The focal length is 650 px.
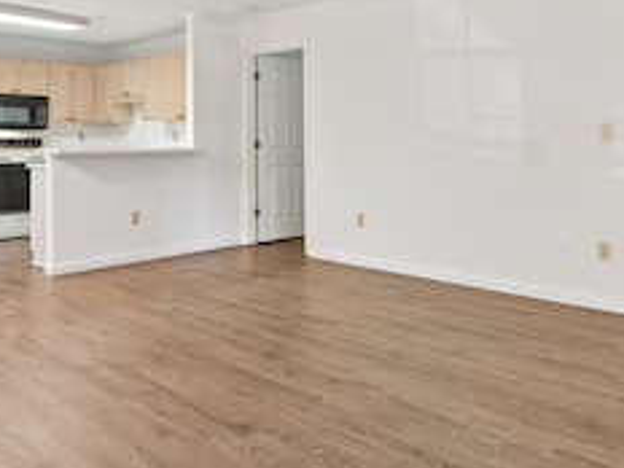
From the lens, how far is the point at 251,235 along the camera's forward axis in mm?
7249

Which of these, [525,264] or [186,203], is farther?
[186,203]

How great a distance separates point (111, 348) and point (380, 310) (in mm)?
1726

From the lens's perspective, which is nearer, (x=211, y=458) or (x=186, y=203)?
(x=211, y=458)

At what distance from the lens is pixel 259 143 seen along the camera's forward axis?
23.3ft

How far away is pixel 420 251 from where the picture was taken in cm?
555

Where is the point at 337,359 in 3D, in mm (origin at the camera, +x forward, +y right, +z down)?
(3615, 151, 620)

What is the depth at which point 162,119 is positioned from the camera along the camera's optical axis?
26.2 ft

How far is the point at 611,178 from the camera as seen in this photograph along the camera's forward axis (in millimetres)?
4234

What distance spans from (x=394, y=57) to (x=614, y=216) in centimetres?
226

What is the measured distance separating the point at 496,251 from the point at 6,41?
657 cm

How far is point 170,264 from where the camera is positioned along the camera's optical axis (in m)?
6.19

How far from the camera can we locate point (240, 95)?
6968mm

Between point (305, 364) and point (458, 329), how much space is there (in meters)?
1.08

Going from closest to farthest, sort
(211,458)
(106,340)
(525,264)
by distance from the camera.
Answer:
(211,458)
(106,340)
(525,264)

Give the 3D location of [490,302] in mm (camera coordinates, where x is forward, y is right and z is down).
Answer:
(4701, 1283, 441)

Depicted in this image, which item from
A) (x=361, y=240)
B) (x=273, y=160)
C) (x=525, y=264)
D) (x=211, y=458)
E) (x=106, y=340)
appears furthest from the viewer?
(x=273, y=160)

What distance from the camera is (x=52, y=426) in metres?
2.91

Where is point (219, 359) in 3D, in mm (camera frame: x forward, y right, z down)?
(3648, -474, 616)

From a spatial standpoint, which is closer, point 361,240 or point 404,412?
point 404,412

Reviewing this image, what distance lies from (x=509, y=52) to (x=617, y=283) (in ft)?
5.85

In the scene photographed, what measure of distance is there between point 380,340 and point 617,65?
236 cm

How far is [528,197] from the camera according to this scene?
470cm
